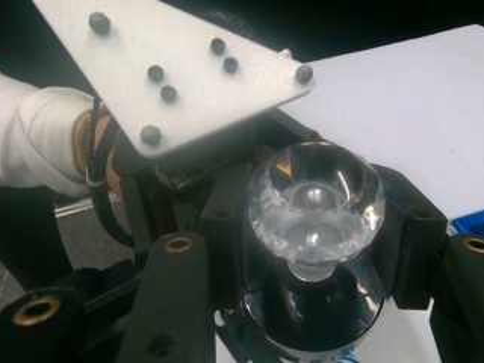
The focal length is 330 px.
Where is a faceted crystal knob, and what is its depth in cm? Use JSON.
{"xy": [316, 200], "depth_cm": 7.4}
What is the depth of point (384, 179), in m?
0.090
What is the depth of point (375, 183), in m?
0.080
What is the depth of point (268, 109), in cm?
11.1
